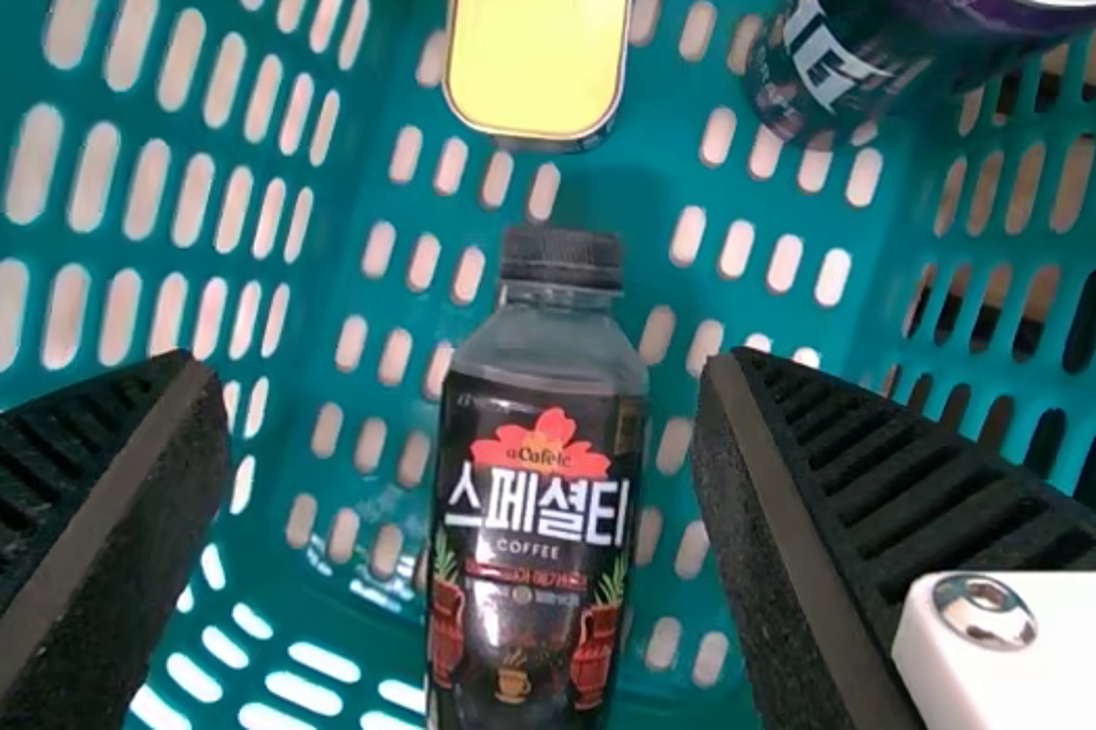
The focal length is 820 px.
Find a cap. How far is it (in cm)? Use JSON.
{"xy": [544, 255], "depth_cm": 24.7}
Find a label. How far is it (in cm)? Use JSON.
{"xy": [534, 468], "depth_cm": 23.4}
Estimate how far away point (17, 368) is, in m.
0.181
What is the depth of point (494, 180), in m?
0.306
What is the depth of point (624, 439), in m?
0.237
